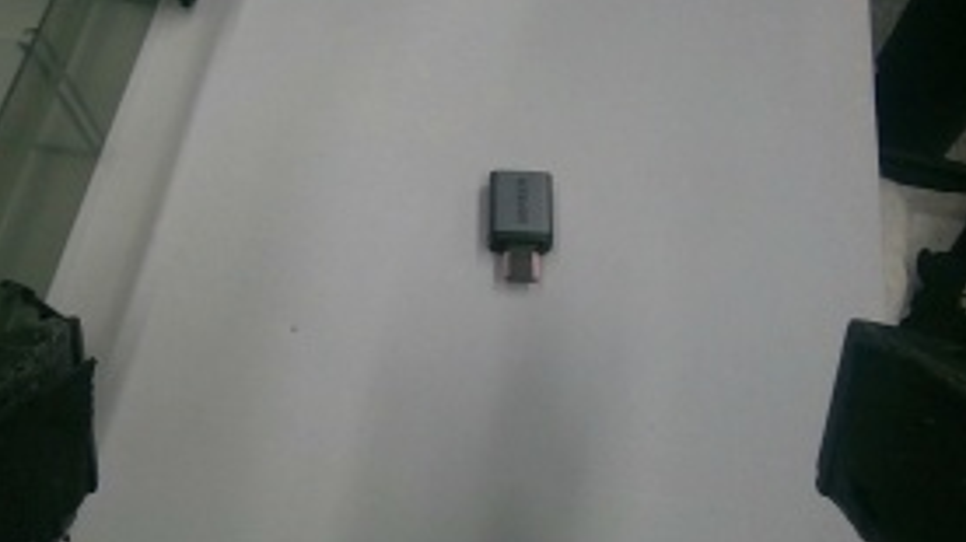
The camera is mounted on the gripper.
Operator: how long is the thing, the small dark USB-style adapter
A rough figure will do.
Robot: 1 in.
